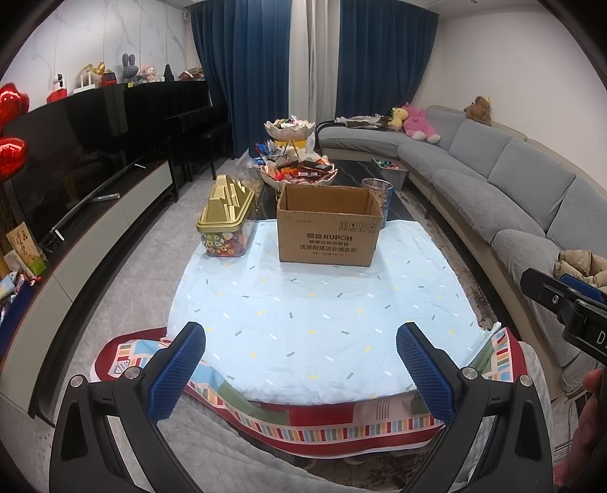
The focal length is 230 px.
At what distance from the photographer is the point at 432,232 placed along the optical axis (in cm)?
143.5

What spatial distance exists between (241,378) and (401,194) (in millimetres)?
1983

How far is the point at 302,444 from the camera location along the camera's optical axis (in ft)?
1.125

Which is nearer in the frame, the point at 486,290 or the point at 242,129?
the point at 486,290

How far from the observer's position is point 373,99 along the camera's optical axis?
232.4cm

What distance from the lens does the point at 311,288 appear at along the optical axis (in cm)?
52.9

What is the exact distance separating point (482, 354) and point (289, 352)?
39.0 centimetres

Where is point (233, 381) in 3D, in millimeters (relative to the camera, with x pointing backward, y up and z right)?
(-355, -216, -117)

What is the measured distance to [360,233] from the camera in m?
0.515

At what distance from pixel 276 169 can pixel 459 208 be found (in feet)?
3.343

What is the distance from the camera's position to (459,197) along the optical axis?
106.6 centimetres

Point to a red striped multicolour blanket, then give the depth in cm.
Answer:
(326,429), 39.1 cm

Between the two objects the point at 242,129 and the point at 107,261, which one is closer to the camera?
the point at 107,261

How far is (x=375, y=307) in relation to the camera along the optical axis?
485 mm

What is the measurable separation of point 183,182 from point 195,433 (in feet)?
7.771

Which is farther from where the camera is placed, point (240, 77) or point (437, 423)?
point (240, 77)

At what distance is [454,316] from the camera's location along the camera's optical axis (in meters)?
0.451

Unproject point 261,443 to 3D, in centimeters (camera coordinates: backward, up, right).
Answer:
(-29.4, -30.9, -6.6)
